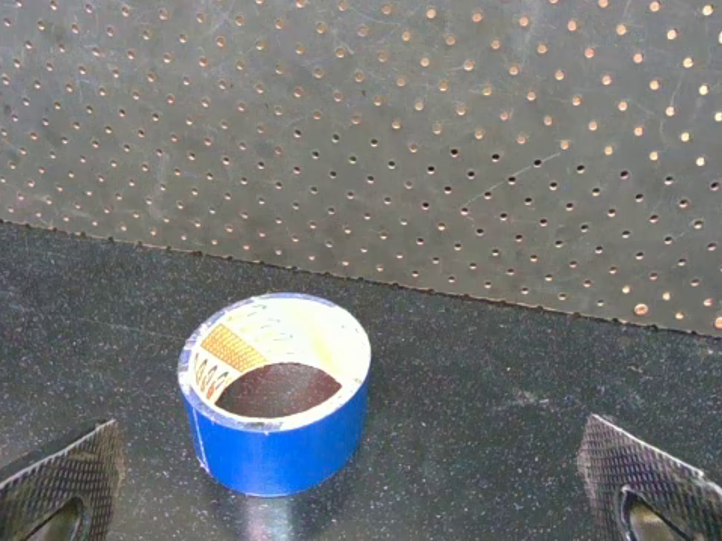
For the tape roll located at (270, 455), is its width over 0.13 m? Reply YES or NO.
NO.
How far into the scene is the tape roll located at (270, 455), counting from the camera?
8.2 in.
